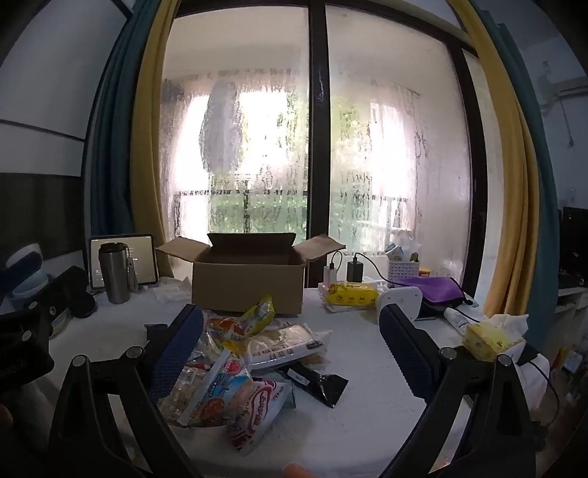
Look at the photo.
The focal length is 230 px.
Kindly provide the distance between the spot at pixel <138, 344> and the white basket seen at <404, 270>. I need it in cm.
69.9 cm.

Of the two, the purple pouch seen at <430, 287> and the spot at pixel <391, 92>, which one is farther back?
The spot at pixel <391, 92>.

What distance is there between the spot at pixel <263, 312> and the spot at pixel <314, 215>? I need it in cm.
46.5 cm.

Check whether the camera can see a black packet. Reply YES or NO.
YES.

